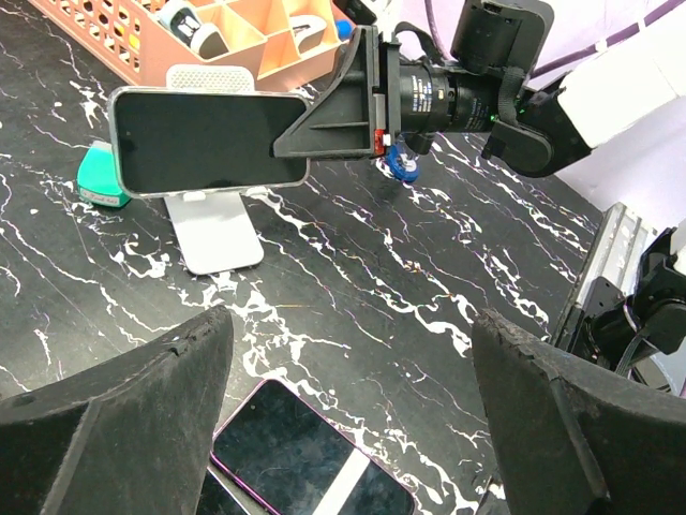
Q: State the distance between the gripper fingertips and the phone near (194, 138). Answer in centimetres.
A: 25 cm
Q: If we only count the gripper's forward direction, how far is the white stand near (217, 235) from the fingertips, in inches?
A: 8 in
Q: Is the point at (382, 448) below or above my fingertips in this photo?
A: below
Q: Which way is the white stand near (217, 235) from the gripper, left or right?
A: left
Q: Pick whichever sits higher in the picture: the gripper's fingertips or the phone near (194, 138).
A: the phone near (194, 138)
